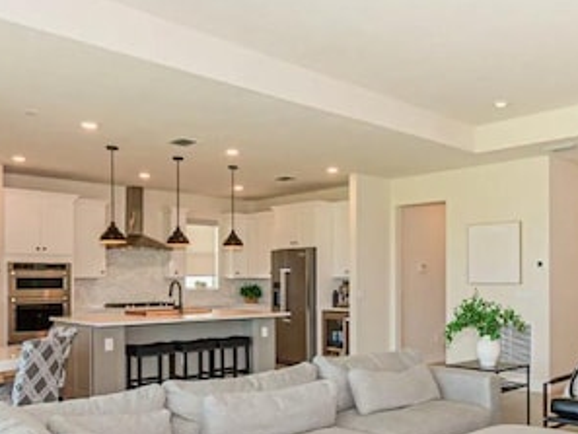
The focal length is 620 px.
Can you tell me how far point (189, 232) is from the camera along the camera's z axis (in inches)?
409

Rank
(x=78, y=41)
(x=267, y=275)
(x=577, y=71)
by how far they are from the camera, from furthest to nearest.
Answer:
(x=267, y=275) → (x=577, y=71) → (x=78, y=41)

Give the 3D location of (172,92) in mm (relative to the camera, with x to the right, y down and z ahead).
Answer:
(-805, -878, 4741)

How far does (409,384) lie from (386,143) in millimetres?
2754

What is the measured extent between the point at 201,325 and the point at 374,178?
113 inches

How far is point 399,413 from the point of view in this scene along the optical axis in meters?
3.89

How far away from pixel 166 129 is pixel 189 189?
13.3 ft

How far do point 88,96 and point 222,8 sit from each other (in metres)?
1.50

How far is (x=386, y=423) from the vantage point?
3.70 metres

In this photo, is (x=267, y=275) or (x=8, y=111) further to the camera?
(x=267, y=275)

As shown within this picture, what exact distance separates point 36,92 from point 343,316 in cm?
519

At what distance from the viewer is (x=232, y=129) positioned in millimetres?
5815

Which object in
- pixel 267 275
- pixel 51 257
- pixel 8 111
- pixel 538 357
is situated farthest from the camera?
pixel 267 275

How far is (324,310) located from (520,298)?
3148 millimetres

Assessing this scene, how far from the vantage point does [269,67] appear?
471cm

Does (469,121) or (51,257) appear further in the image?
(51,257)

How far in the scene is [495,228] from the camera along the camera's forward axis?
703cm

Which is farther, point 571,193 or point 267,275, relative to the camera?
point 267,275

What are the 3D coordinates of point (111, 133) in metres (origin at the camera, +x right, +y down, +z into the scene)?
(-1.59, -0.75, 6.16)

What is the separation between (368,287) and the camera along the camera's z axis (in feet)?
25.8

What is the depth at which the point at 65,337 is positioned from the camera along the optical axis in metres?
4.96

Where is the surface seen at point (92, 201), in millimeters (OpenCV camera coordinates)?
(-2598, -180, 8995)

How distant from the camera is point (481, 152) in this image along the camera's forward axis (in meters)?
6.51
